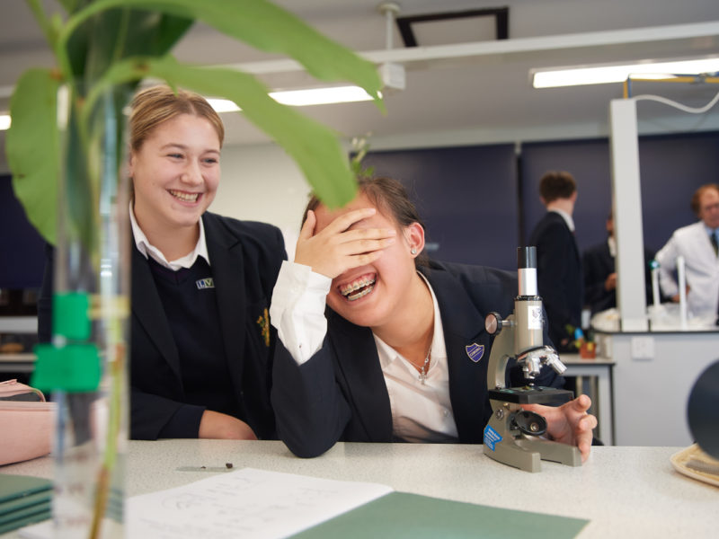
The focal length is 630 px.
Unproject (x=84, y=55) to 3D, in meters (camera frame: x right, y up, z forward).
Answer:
(-0.21, 0.16, 0.48)

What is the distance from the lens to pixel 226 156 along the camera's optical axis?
791cm

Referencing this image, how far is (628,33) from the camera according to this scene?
13.0ft

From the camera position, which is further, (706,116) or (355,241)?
(706,116)

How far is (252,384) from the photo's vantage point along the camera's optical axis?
5.73 feet

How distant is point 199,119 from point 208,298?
19.1 inches

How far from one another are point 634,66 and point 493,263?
325 cm

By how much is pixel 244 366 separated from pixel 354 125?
18.7 ft

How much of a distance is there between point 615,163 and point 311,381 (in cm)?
342

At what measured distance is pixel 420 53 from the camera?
429cm

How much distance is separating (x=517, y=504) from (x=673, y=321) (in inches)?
139

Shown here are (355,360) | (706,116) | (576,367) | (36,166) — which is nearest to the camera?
(36,166)

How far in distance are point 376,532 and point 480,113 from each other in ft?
21.0

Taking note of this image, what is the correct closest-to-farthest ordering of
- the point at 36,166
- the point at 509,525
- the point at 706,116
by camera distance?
1. the point at 36,166
2. the point at 509,525
3. the point at 706,116

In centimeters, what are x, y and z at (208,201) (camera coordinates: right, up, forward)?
(-42, 19, 177)

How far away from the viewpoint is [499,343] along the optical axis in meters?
1.20

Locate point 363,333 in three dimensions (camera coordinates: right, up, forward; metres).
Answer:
(0.01, -0.15, 1.48)

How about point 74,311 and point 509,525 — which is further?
point 509,525

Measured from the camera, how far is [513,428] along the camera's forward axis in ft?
3.66

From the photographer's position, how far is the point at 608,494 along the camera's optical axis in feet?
2.95

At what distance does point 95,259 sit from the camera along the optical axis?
45 centimetres

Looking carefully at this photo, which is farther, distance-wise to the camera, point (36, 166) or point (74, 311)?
point (36, 166)

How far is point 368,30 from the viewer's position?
15.5ft
